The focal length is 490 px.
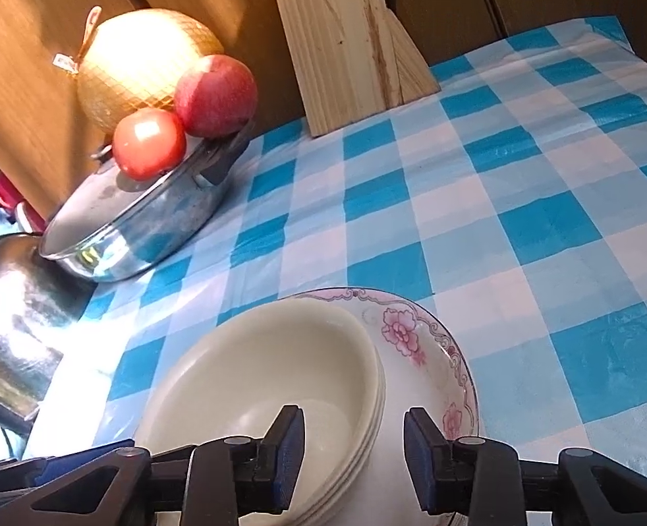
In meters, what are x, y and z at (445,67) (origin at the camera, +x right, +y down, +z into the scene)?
(0.147, -0.246, 0.566)

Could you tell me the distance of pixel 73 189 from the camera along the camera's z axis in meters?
0.729

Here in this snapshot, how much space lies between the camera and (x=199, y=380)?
0.229 metres

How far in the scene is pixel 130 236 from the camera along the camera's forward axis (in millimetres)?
461

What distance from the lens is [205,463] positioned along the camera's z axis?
84mm

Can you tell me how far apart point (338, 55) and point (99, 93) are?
257mm

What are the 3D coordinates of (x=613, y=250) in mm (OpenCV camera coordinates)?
(170, -11, 255)

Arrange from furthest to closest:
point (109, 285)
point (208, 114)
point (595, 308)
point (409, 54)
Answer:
point (109, 285)
point (409, 54)
point (208, 114)
point (595, 308)

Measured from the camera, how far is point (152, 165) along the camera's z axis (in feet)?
1.404

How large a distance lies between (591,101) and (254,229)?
33.7 cm

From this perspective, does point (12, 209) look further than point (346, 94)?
Yes

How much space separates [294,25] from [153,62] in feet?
0.498

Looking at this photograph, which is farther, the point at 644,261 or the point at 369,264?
the point at 369,264

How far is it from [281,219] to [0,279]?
0.346 meters

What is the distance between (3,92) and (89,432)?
1.841 feet

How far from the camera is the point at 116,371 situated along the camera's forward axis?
40.5 centimetres

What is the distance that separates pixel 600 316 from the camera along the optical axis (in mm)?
227

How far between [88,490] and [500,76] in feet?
1.750

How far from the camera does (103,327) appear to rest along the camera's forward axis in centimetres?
47.4

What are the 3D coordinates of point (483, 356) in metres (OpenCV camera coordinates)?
(0.084, 0.049, 0.246)

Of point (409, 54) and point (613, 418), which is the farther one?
point (409, 54)

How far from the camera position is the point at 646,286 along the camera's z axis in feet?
0.739

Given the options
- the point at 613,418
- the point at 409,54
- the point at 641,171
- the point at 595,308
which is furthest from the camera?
the point at 409,54
